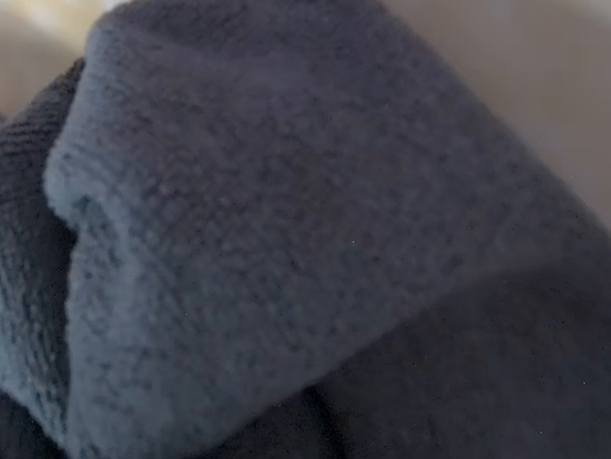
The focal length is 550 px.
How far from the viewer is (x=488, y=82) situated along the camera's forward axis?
8.9cm

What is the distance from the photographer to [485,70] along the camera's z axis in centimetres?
8.9

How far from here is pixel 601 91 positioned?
0.085 metres

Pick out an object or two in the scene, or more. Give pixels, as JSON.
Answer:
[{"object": "grey-blue cloth", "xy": [212, 287]}]

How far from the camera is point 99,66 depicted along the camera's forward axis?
0.242ft

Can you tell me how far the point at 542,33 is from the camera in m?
0.086

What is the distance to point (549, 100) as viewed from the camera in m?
0.087
